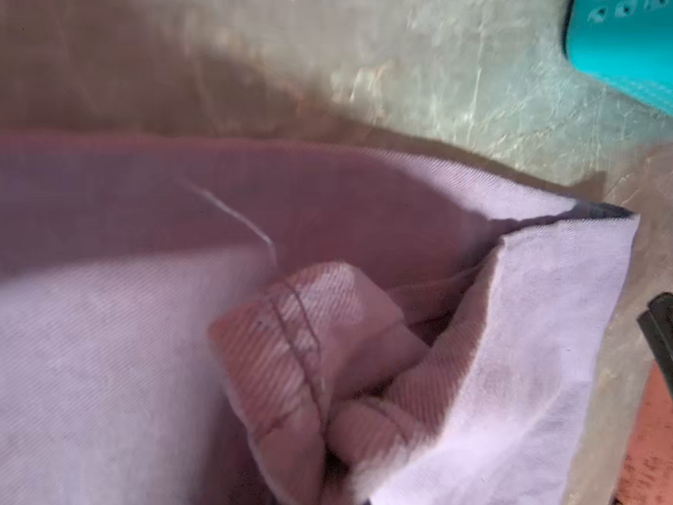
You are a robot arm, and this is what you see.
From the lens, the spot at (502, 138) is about 0.21 m away.
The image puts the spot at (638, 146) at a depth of 0.30 m.
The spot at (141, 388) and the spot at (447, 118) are 0.16 m apart.
